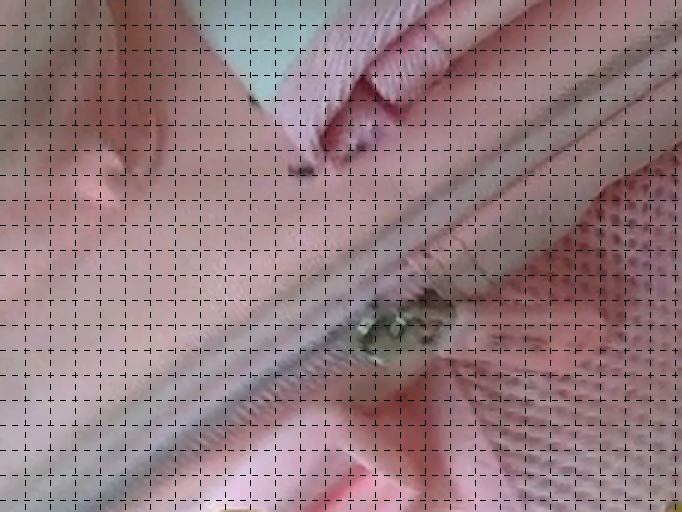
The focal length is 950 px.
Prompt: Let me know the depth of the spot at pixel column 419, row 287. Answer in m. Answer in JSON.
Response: {"value_m": 0.142}

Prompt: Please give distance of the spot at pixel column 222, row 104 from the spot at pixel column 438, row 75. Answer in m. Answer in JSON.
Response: {"value_m": 0.041}

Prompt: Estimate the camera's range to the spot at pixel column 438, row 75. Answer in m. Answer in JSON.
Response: {"value_m": 0.144}

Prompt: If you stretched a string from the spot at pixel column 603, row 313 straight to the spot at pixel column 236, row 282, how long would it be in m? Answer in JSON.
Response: {"value_m": 0.058}

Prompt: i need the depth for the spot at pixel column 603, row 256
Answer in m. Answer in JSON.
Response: {"value_m": 0.153}

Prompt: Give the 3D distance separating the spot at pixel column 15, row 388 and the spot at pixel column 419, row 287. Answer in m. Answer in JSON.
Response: {"value_m": 0.066}

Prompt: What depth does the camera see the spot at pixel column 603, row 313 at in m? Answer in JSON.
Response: {"value_m": 0.149}

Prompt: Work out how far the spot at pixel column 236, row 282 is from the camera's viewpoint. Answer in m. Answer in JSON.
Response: {"value_m": 0.146}

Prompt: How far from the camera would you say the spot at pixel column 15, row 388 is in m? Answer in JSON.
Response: {"value_m": 0.155}

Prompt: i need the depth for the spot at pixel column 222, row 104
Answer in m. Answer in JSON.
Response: {"value_m": 0.165}

